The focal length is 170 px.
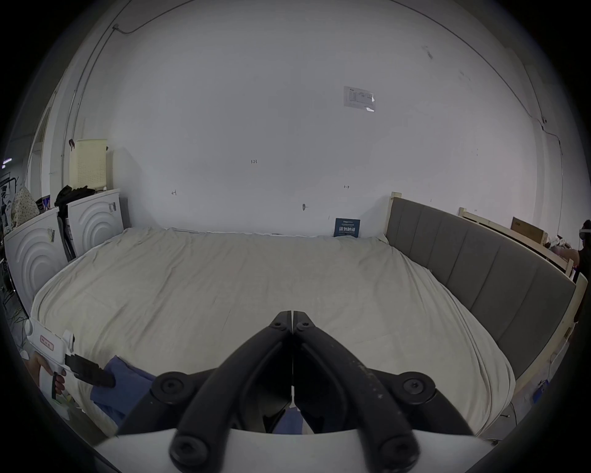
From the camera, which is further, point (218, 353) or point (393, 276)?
point (393, 276)

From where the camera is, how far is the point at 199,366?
0.27 metres

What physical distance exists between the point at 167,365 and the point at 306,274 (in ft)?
1.79

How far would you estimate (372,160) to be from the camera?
1029 millimetres

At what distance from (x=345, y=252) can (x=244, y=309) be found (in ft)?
1.93

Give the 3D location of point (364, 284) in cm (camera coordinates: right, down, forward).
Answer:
(25.2, 17.4, 59.8)

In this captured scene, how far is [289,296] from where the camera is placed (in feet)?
1.74

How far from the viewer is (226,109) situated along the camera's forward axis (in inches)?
35.50

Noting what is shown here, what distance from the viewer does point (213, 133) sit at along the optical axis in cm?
95.8

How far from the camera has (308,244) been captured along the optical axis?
970 mm

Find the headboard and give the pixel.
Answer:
(479, 264)

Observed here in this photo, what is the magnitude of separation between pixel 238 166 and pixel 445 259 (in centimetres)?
122.9

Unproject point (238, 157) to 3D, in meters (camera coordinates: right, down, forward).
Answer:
(-0.374, -0.518, 1.020)

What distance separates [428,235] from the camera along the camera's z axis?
0.65 m

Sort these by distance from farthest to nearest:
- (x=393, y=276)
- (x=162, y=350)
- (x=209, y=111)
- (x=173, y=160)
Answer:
(x=173, y=160) → (x=209, y=111) → (x=393, y=276) → (x=162, y=350)

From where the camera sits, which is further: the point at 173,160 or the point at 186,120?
the point at 173,160

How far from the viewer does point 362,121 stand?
939 mm

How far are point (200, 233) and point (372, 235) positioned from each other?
3.887 ft
